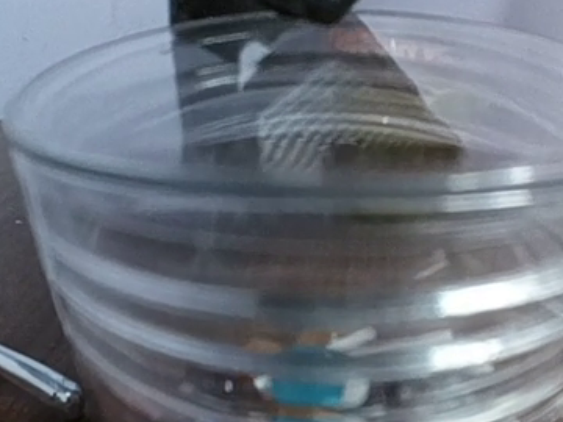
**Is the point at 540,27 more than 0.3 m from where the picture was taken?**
Yes.

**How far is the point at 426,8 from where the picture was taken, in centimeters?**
Approximately 49.1 cm.

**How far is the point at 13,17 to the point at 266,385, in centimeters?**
Approximately 67.9 cm.

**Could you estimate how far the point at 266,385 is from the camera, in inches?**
Approximately 1.6 in.

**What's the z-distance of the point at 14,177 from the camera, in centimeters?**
Approximately 37.9 cm.

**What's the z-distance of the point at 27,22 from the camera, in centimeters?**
Approximately 57.4 cm.

